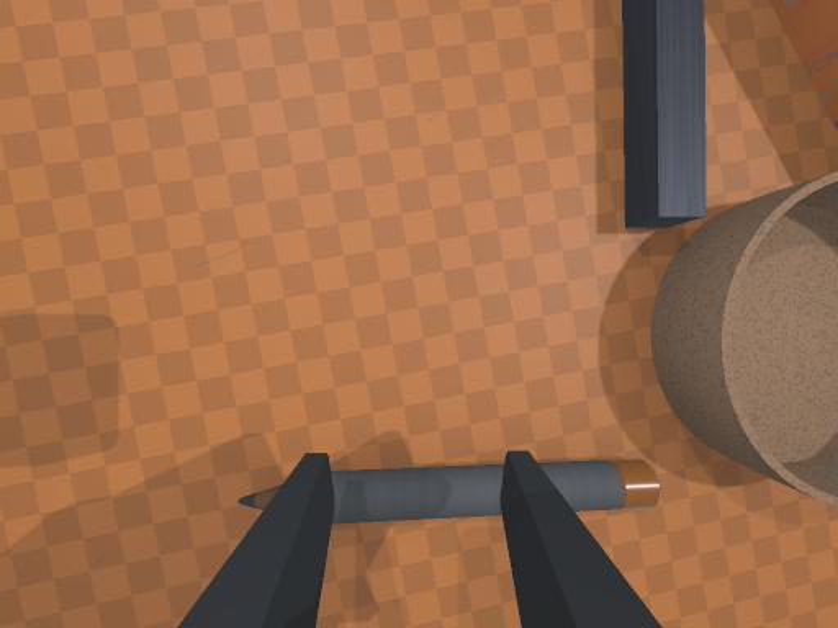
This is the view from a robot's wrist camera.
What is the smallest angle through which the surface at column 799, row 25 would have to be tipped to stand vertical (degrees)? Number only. 0
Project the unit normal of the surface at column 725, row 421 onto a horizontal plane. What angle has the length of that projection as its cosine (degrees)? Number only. 0
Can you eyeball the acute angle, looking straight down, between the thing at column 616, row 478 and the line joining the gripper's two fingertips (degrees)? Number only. 0
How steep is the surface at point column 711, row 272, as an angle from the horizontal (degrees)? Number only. 89
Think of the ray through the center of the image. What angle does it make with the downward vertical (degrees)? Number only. 5
